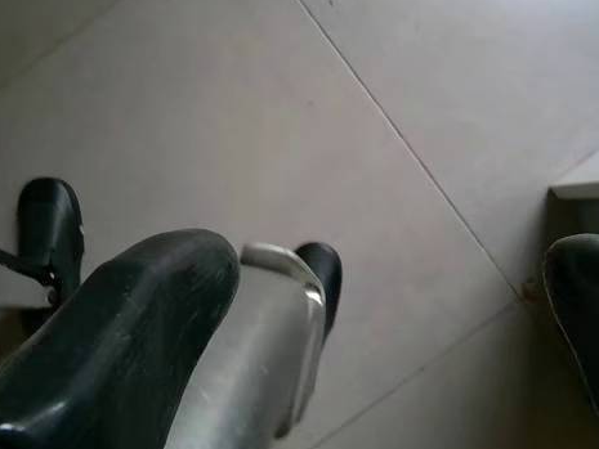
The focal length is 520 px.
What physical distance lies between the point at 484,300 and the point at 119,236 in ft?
1.481

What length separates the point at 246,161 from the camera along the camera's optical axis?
63.4 cm

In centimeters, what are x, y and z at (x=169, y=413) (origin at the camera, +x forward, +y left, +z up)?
(8.2, 1.9, -2.9)

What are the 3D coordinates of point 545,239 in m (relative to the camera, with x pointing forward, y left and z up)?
(0.596, -0.293, -0.019)

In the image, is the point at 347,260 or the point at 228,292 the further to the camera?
the point at 347,260

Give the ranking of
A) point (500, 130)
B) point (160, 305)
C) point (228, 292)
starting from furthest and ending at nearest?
1. point (500, 130)
2. point (228, 292)
3. point (160, 305)

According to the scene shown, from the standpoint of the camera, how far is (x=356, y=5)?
61.0cm

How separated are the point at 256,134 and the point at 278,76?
2.97 inches

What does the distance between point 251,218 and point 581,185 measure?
37.1 cm

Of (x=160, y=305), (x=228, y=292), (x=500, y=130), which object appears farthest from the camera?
(x=500, y=130)

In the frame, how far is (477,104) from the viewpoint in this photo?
0.598 metres

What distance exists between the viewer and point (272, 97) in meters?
0.628

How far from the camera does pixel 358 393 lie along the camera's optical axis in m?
0.628

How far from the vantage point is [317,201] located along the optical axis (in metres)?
0.626

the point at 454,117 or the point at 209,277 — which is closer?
the point at 209,277

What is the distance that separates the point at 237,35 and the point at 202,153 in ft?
0.496

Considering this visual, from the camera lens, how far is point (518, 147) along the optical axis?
1.950 feet

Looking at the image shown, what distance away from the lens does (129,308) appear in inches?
2.68

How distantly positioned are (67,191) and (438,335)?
1.568ft

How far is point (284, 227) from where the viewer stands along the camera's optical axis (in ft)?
2.074

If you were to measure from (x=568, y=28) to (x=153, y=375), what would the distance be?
0.661 meters

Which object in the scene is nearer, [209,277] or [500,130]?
[209,277]

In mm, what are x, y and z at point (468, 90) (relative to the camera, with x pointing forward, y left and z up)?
(599, -202, 160)
